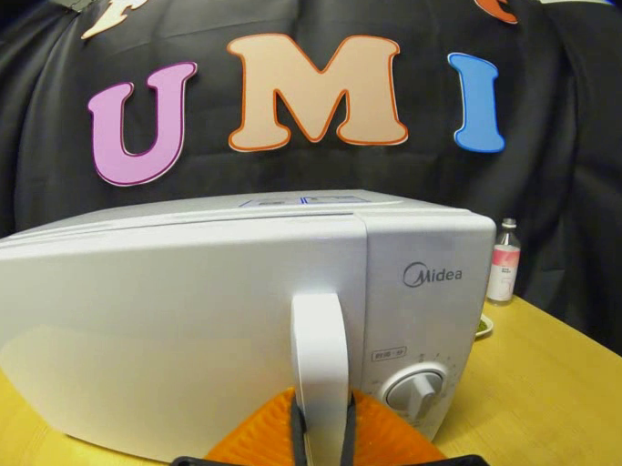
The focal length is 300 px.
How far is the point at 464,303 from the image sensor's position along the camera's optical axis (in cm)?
12.1

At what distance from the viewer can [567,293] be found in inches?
22.56

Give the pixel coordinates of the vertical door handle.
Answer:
(320, 368)

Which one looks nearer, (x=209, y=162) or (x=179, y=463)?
(x=179, y=463)

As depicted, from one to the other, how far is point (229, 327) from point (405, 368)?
89mm

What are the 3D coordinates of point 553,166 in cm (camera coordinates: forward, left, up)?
(54.4, -61.8, 22.5)

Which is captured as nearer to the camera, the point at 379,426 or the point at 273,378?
the point at 379,426

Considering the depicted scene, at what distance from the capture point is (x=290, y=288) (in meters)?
0.113

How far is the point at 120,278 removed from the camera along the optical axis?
10.9 cm

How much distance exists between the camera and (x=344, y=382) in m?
0.095

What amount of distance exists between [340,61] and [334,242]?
56.2 cm

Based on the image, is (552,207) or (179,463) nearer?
(179,463)

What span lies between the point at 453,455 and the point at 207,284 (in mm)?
266

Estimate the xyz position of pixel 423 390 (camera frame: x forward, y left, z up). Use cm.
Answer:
(11.4, -5.5, -8.6)

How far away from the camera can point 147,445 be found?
0.135 m

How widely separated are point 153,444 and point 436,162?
660 mm

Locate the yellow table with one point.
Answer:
(561, 386)

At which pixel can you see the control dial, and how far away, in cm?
(415, 386), 11.8 cm

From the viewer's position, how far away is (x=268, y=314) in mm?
115

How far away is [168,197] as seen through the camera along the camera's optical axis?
54.0 cm
